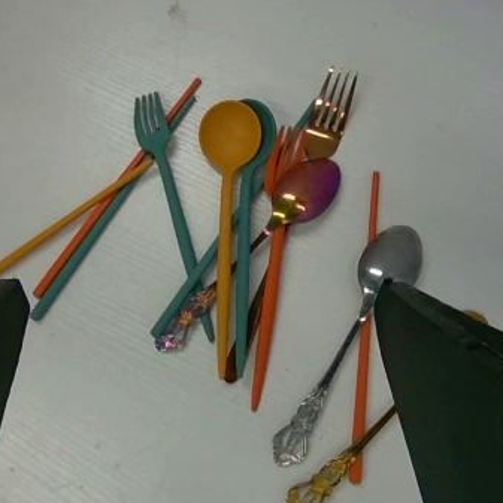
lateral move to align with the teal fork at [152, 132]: Left: 3.1 centimeters.
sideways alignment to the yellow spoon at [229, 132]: Right: 2.0 centimeters.
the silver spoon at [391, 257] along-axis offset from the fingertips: 12.9 centimeters.
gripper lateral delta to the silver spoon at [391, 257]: Right: 11.6 centimeters.
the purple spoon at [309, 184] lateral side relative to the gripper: Right.
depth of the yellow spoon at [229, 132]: 38.4 centimeters.
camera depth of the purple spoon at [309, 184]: 36.9 centimeters.
